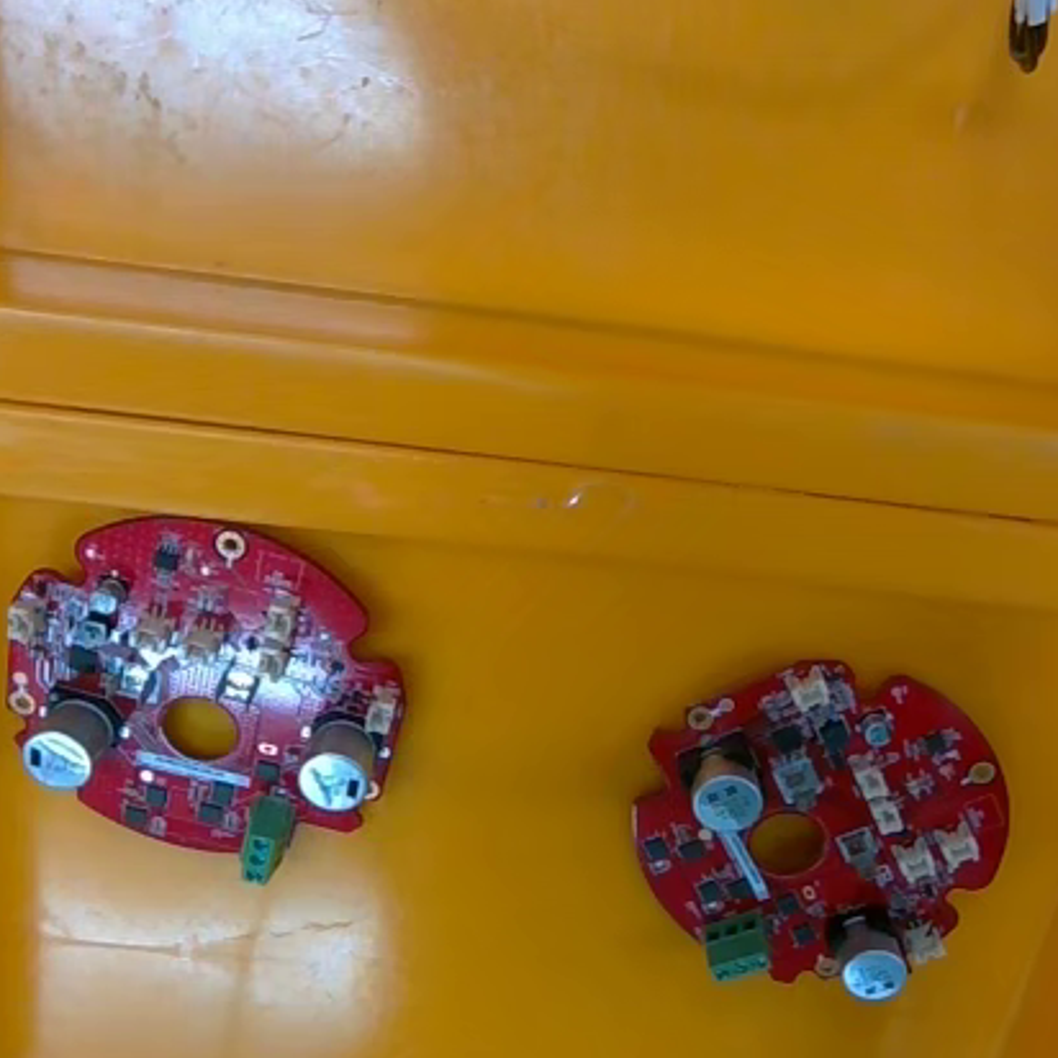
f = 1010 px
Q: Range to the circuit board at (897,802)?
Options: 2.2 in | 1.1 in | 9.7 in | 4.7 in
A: 9.7 in
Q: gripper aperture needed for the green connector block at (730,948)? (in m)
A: 0.016 m
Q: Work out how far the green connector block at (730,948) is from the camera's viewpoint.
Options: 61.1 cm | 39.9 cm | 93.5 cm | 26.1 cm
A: 26.1 cm
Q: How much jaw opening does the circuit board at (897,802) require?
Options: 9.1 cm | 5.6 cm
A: 9.1 cm
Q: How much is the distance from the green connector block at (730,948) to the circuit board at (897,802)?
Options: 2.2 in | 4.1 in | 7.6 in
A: 2.2 in
